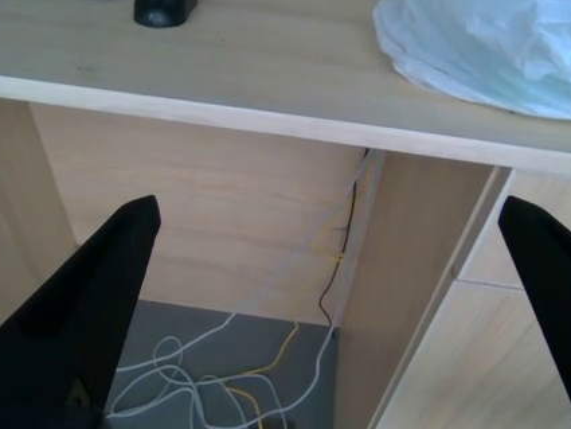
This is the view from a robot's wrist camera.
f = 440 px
Identify the one closer to the camera: pixel (504, 353) or pixel (242, 135).
=> Pixel (504, 353).
Identify the one closer to the camera: pixel (354, 390) or pixel (562, 137).
=> Pixel (562, 137).
Identify the one closer to the camera: pixel (417, 100) or pixel (559, 70).
=> Pixel (559, 70).
What's the straight distance from pixel (504, 353) over to pixel (562, 137)?
=> 26.5 cm.
please estimate depth for pixel (323, 261)
=> 106.9 cm.
What distance separates pixel (323, 261) from pixel (559, 70)?
=> 82.2 cm.
